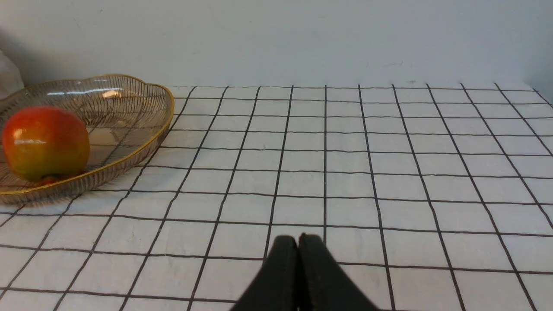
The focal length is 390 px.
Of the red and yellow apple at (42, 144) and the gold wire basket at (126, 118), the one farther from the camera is the gold wire basket.
